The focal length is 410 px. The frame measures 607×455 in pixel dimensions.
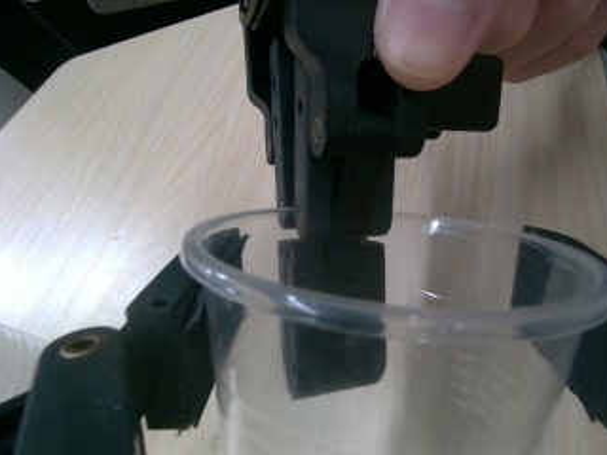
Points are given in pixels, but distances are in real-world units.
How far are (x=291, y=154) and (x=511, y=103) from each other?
0.142 m

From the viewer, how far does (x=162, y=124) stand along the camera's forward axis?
1.145 ft

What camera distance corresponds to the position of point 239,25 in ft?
1.322

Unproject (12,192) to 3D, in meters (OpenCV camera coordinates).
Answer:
(-0.261, -0.032, 0.391)

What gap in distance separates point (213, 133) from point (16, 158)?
0.260 metres

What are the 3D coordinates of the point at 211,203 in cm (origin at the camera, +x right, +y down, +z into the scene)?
(-5.6, -1.5, 25.8)

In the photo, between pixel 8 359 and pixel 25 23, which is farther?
pixel 25 23

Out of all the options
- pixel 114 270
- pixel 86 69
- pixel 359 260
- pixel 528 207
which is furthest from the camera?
pixel 86 69

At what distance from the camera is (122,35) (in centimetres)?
124.8

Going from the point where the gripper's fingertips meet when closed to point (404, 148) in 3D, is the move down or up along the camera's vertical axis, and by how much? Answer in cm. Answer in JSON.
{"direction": "up", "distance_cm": 2.4}

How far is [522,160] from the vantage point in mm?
180

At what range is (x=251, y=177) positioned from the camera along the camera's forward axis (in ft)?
0.842

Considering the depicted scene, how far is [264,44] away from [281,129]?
0.029 metres

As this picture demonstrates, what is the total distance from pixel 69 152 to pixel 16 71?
1143 mm

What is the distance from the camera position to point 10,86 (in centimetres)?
153.9

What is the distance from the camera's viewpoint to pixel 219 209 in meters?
0.252

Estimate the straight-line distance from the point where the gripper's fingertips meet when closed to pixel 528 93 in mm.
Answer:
151

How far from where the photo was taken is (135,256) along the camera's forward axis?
25.9cm

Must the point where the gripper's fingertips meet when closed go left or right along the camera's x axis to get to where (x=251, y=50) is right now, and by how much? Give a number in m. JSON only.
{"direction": "left", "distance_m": 0.035}

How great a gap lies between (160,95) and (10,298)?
20.3 cm

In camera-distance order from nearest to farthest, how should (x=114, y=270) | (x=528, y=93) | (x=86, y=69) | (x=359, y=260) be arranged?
1. (x=359, y=260)
2. (x=528, y=93)
3. (x=114, y=270)
4. (x=86, y=69)

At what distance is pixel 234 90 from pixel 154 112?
3.25 inches

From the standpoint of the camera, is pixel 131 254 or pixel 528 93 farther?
pixel 131 254

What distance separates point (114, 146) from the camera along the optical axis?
36.0 centimetres

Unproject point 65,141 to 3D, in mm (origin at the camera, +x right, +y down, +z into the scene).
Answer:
(-226, -83, 412)

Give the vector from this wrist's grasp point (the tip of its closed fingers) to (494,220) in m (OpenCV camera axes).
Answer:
(0.062, -0.010, 0.056)
